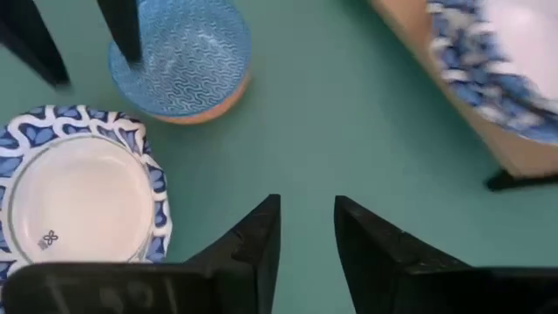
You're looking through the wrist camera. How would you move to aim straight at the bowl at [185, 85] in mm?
98 millimeters to the left; 28 millimeters up
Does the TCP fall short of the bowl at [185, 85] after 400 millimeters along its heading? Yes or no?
No
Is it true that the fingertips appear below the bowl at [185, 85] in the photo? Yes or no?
Yes
